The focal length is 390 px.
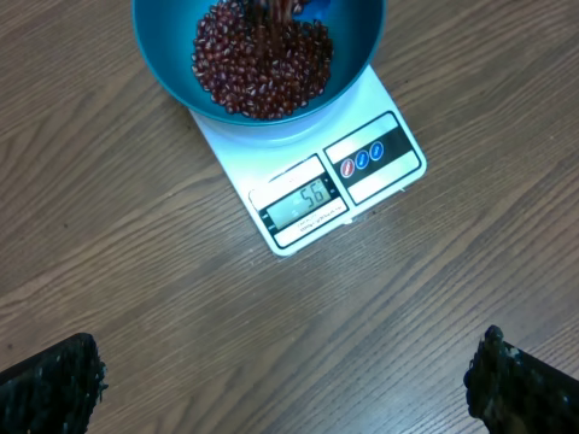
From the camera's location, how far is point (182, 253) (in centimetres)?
34.7

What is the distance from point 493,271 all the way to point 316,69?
231 mm

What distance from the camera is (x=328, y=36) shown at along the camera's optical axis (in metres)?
0.321

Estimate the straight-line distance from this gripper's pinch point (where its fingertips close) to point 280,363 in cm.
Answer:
26.0

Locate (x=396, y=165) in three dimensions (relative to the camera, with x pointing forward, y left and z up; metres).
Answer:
(0.333, -0.091, 0.044)

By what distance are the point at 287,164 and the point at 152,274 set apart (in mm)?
153

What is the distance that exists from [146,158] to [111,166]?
33 millimetres

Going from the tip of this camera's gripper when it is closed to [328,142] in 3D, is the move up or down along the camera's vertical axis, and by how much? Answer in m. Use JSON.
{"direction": "up", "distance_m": 0.097}

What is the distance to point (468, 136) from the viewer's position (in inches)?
13.79

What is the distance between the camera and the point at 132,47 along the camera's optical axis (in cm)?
36.3

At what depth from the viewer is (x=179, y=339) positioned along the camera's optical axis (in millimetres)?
341

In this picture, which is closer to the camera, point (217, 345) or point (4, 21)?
point (217, 345)

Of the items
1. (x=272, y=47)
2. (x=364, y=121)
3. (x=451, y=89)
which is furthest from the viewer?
(x=451, y=89)

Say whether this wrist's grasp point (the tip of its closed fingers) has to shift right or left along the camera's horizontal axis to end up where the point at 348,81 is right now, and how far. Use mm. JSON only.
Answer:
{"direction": "right", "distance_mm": 42}

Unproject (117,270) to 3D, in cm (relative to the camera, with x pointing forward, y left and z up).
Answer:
(34.7, 15.2, -4.8)

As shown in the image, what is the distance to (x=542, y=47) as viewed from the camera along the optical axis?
35.5 centimetres

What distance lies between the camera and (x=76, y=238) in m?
0.350

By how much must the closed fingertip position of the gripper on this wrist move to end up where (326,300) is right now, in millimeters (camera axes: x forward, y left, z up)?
(246, -32, -39)

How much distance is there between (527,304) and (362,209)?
16.9 cm

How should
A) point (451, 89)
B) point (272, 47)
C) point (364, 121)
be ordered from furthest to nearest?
point (451, 89) > point (364, 121) > point (272, 47)

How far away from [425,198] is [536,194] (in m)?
0.100

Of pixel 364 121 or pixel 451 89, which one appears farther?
pixel 451 89

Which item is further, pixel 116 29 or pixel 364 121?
pixel 116 29

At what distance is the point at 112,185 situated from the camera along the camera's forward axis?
0.353 meters

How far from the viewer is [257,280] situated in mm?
344

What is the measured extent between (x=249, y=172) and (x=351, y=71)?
0.115 m

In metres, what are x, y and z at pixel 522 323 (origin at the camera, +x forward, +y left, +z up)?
(0.337, -0.204, -0.093)
